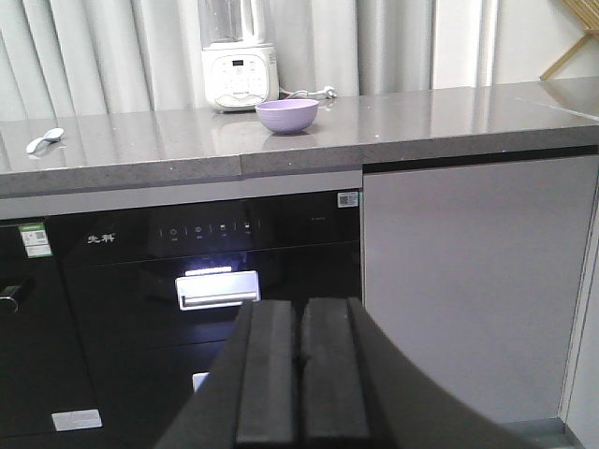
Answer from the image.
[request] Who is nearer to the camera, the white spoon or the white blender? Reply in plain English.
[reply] Measured from the camera, the closer of the white spoon and the white blender is the white spoon.
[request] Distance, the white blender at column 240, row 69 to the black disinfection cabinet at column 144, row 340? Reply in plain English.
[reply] The distance from the white blender at column 240, row 69 to the black disinfection cabinet at column 144, row 340 is 70.7 centimeters.
